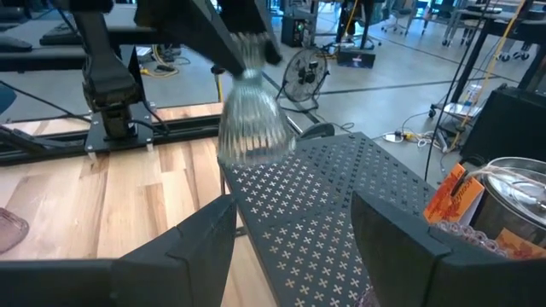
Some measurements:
Along where the gripper points, the separation between its tips and the orange label at (450, 208) is 0.073 m.
The vertical component of the orange label at (450, 208)'s offset from the gripper axis, in the wrist image, is 0.048 m down.
Measured left/right from the fingertips, the orange label at (450, 208) sits 0.116 m right.
